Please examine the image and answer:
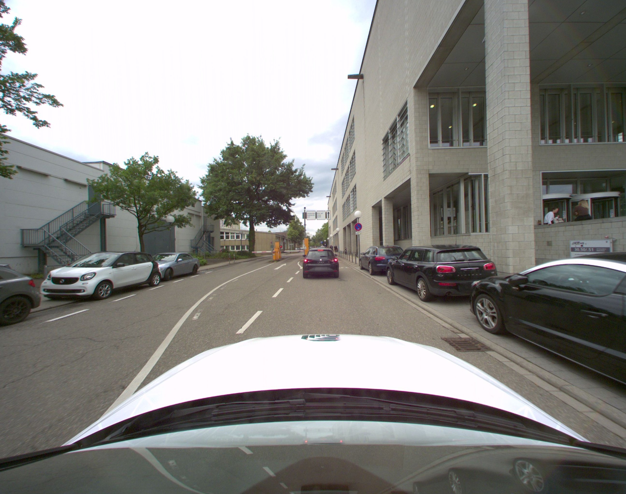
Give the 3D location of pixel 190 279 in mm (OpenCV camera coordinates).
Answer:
(-6592, 1759, 12201)

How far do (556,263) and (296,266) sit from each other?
1643cm

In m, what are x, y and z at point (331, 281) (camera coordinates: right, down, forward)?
(0.61, 1.52, 10.19)

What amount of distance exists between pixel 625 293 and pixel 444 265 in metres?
3.46

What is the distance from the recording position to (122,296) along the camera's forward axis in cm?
821

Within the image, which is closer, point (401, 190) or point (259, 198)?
point (401, 190)

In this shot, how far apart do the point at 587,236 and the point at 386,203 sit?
392 inches

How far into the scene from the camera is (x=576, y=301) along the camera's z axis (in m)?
2.55

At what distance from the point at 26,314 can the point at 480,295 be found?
980cm

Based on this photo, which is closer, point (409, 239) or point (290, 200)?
point (409, 239)

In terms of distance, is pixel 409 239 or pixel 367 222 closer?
pixel 409 239

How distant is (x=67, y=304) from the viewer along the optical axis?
23.3 feet

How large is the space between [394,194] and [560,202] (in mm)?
8581

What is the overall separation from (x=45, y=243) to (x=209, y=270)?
9692 millimetres

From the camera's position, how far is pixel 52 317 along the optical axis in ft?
18.8

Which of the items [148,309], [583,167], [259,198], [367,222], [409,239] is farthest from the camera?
[259,198]

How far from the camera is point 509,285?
345 cm

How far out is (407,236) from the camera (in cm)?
2190

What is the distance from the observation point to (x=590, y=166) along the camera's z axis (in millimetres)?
11393

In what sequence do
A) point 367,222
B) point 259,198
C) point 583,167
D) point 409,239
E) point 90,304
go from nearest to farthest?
point 90,304 → point 583,167 → point 409,239 → point 367,222 → point 259,198

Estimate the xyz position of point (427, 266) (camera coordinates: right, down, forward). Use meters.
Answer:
(2.79, 0.51, 5.91)

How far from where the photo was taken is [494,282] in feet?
12.3

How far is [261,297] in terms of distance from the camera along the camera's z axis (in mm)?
7123
